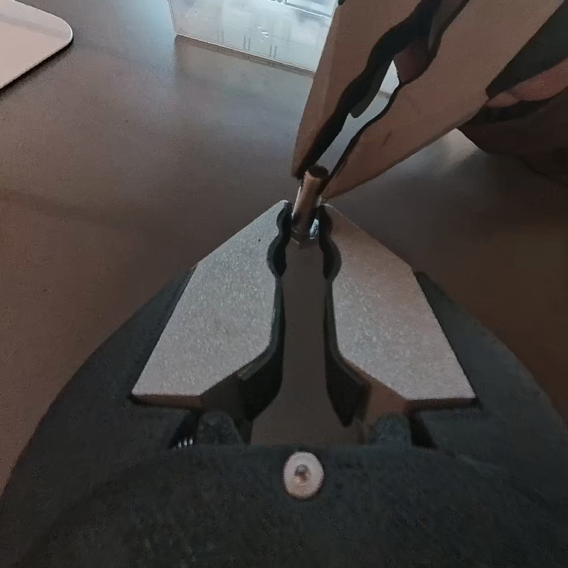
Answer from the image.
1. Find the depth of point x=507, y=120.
20.8 centimeters
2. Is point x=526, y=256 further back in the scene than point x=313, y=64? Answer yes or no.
no
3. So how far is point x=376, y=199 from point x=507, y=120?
10.2 centimeters
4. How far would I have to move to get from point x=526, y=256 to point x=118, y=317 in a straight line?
26.4 centimeters
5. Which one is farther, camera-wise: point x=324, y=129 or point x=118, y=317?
point x=118, y=317
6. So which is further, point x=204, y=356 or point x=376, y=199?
point x=376, y=199
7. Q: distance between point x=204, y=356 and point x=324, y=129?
8.8 centimeters
